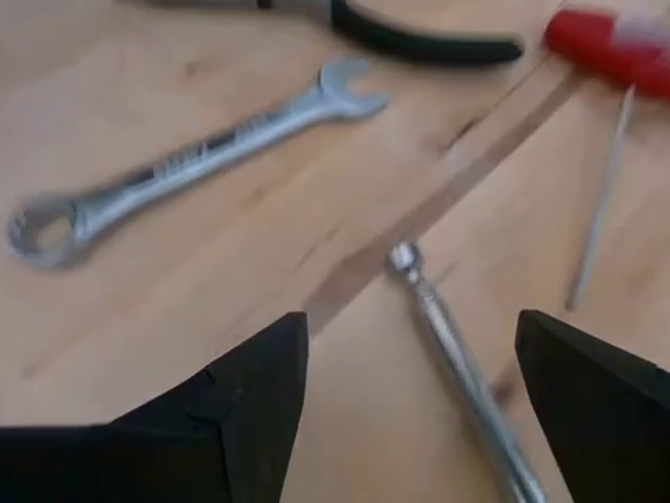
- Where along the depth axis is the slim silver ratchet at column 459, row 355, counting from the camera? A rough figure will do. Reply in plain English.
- In camera coordinates, the slim silver ratchet at column 459, row 355 has a depth of 123 millimeters.
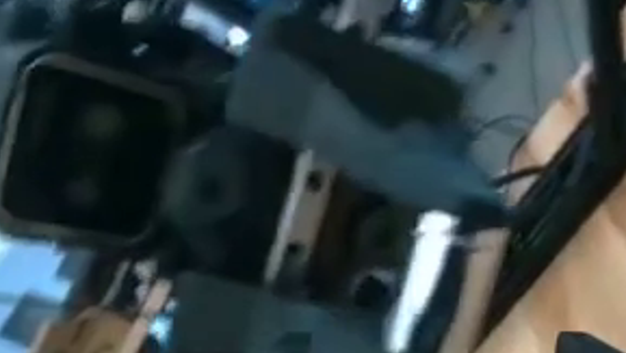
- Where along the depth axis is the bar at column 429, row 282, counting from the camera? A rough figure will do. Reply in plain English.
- In camera coordinates, the bar at column 429, row 282 has a depth of 118 millimeters.
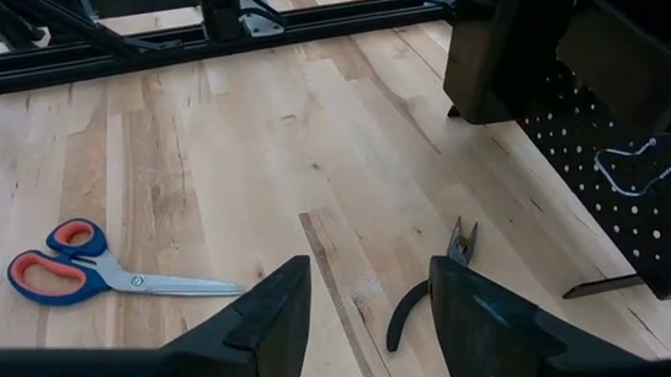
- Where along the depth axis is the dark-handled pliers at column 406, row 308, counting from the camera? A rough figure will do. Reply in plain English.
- In camera coordinates, the dark-handled pliers at column 406, row 308 have a depth of 318 millimeters.
